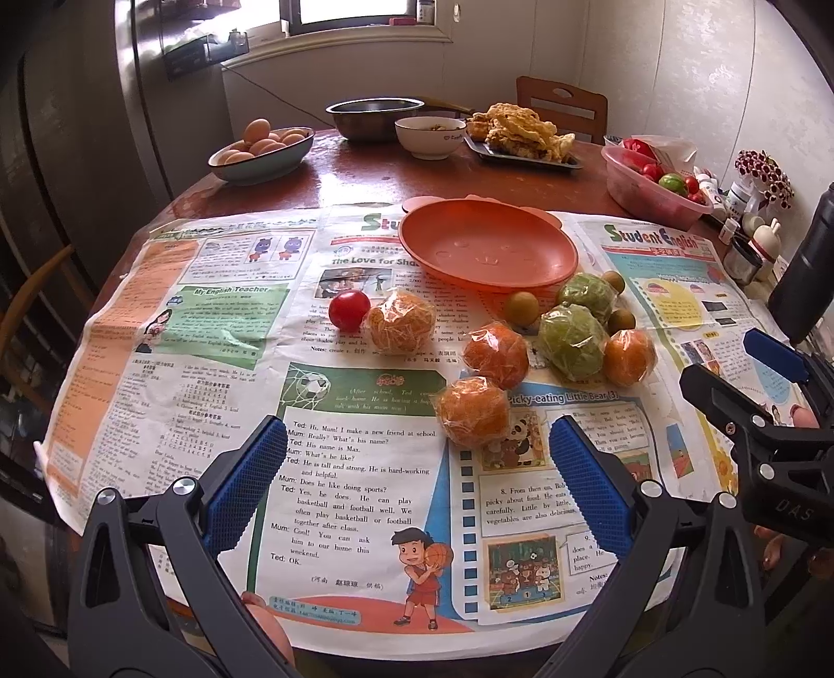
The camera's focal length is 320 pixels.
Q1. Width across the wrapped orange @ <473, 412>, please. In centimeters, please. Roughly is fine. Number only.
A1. 4

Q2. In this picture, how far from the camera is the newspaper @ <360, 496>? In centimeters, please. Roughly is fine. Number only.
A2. 15

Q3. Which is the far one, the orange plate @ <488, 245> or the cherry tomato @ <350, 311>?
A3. orange plate

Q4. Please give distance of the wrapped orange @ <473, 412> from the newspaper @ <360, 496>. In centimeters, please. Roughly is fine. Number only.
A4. 7

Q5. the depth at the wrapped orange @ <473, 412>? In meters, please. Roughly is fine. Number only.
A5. 0.15

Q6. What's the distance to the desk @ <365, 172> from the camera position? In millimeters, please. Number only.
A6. 418

